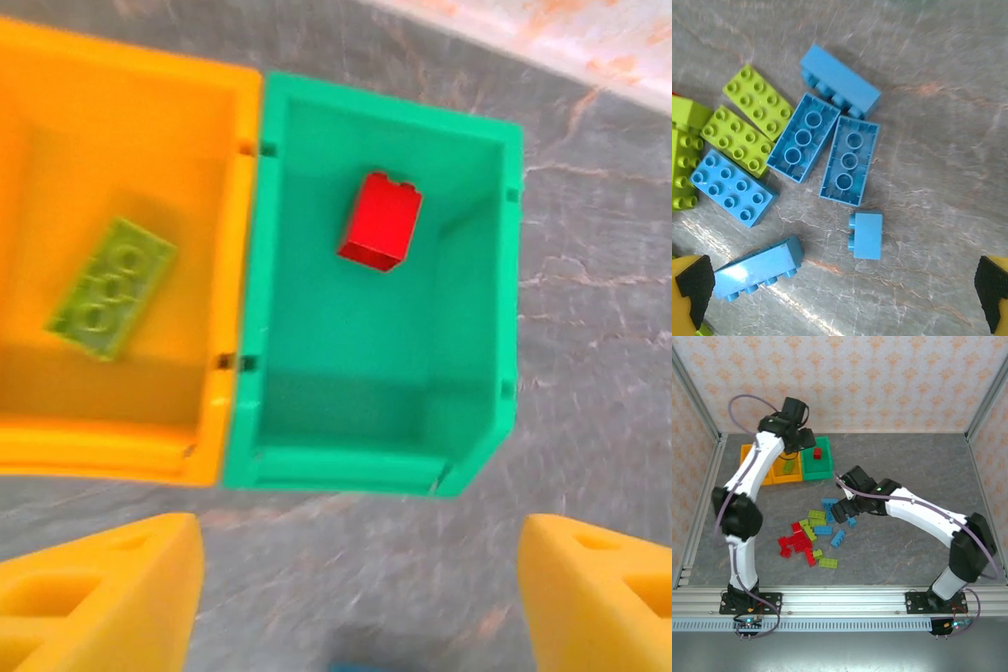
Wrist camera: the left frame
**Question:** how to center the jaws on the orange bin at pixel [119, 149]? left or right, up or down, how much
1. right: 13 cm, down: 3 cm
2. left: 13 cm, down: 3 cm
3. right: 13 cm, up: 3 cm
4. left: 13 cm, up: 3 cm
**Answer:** 4. left: 13 cm, up: 3 cm

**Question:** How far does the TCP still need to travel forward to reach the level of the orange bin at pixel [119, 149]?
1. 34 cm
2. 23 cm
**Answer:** 2. 23 cm

